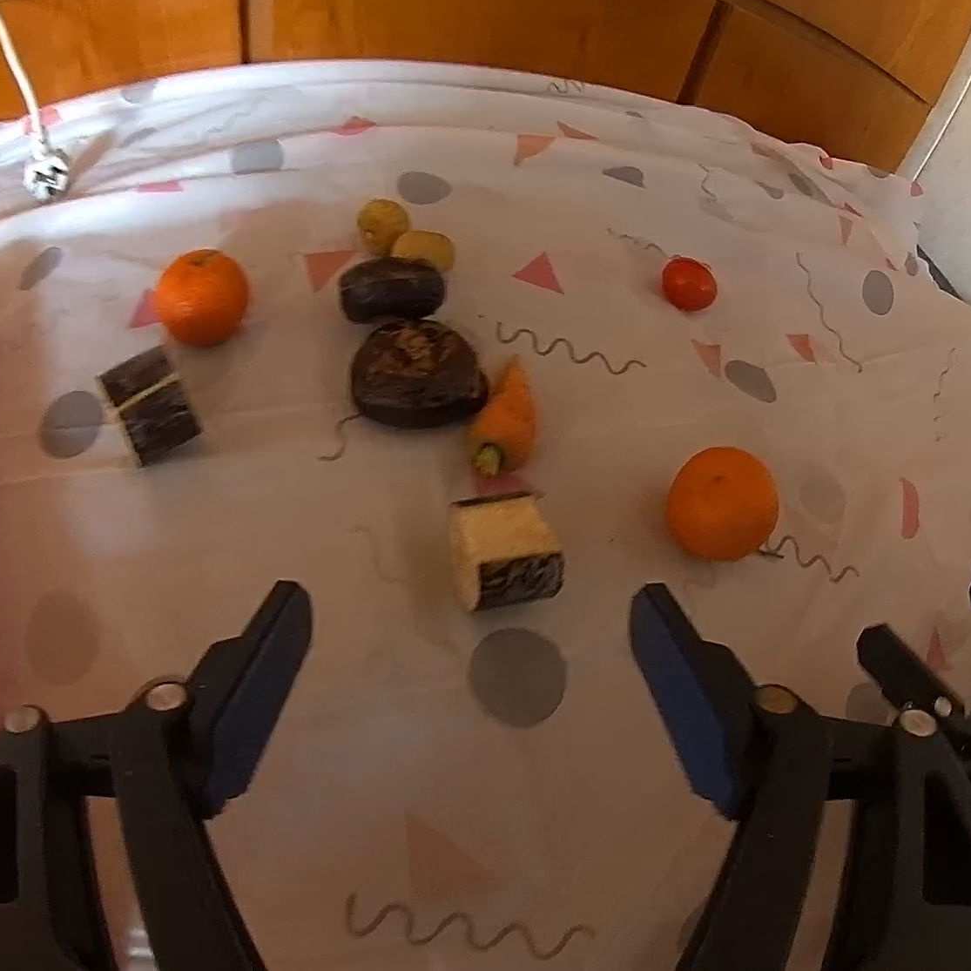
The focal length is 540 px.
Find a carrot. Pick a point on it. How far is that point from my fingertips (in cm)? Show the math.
Where the fingertips would meet: pixel (467, 584), depth ~ 13.1 cm
Carrot: pixel (505, 426), depth ~ 17.6 cm
Ahead = object depth - fingertip depth = 17.6 - 13.1 = 4.5 cm
Right of the fingertips ~ 1.2 cm
Down from the fingertips ~ -4.1 cm
Distance = sqrt(ahead**2 + right**2 + down**2) = sqrt(4.5**2 + 1.2**2 + (-4.1)**2) = 6.2 cm
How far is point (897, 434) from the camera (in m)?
0.24
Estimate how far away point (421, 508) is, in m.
0.17
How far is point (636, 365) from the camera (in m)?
0.23
